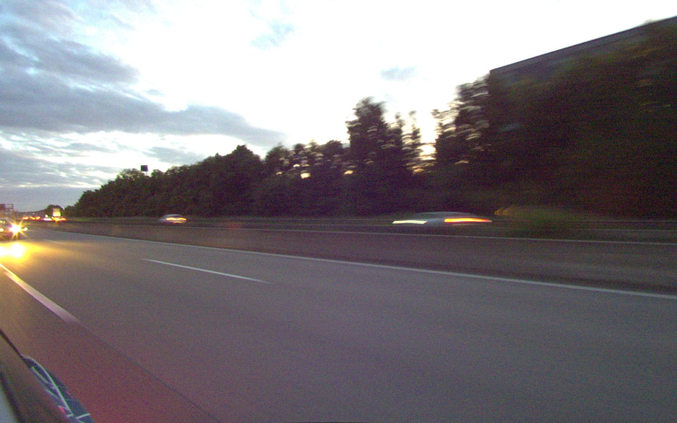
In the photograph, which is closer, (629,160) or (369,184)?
(629,160)

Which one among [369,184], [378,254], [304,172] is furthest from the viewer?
[304,172]

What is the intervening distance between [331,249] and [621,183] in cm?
2462

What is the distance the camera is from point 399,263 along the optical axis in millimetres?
10110

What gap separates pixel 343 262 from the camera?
36.2 ft

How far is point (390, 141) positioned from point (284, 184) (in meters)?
19.7

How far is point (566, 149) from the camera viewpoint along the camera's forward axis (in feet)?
109

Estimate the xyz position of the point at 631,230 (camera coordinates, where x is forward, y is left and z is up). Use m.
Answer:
(9.52, -8.08, -0.54)

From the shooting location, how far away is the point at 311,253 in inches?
491

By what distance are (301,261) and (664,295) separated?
333 inches

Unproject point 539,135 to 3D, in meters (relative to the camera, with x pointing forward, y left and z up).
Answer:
(32.46, -19.01, 6.70)

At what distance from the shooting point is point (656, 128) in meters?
23.9

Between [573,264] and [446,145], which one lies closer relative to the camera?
[573,264]

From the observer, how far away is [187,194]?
249 feet

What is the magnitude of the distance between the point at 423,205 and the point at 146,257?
98.3ft

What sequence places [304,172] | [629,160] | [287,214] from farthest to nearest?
[304,172]
[287,214]
[629,160]

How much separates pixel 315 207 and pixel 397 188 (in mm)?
11634

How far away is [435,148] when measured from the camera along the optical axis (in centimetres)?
4177

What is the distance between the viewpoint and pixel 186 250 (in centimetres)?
1589

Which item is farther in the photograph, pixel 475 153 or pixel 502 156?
pixel 475 153

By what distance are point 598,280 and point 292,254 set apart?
9.09 meters

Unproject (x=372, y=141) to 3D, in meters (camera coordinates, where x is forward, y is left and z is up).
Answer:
(42.10, -4.73, 7.95)

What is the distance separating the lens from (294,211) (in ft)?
162
